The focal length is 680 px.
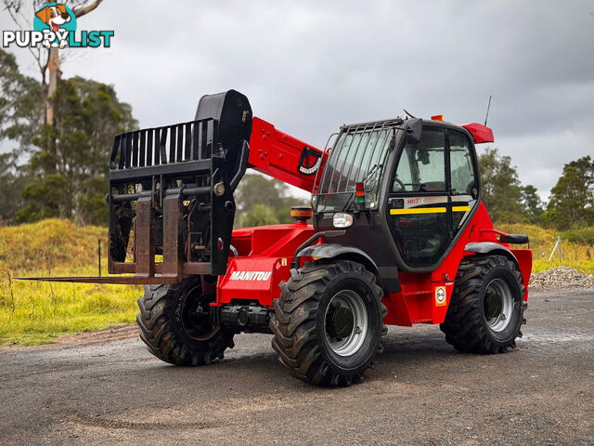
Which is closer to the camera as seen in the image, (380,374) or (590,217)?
(380,374)

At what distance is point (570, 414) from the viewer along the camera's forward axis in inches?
208

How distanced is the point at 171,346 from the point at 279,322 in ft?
6.05

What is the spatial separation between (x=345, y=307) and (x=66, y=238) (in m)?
25.8

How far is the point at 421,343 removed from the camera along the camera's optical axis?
30.3 feet

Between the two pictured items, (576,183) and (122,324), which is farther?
(576,183)

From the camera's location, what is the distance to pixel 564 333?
980cm

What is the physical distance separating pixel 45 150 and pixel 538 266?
2711cm

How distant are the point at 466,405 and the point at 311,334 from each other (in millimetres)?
1470

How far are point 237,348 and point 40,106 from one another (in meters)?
37.3

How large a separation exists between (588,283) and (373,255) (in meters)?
12.9

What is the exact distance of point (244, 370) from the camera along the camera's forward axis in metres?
7.41

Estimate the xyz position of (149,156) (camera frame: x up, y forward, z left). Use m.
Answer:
(0.71, 7.29, 1.58)

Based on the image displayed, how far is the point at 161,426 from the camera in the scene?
205 inches

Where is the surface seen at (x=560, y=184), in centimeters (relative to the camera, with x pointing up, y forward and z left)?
(239, 4209, -1634)

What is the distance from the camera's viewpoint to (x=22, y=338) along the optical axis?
417 inches

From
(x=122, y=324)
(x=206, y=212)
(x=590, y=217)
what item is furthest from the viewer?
(x=590, y=217)

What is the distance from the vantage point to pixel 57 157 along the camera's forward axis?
37.4m

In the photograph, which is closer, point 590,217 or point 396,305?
point 396,305

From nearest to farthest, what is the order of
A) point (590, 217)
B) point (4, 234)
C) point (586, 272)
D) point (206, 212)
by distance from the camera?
1. point (206, 212)
2. point (586, 272)
3. point (4, 234)
4. point (590, 217)

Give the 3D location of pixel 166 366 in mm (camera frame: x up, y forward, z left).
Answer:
(-1649, 7793, 1500)

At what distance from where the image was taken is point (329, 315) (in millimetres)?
6598

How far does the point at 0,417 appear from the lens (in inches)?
217
